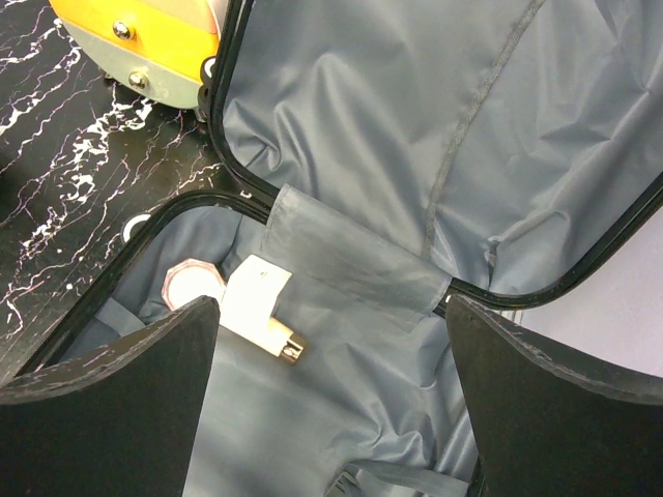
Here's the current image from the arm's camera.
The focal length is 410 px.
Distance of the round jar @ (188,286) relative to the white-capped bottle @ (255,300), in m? 0.075 metres.
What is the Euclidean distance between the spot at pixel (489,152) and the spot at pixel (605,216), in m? 0.136 metres.
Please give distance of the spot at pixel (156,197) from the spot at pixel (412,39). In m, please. 0.371 metres.
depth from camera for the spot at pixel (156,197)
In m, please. 0.540 metres.
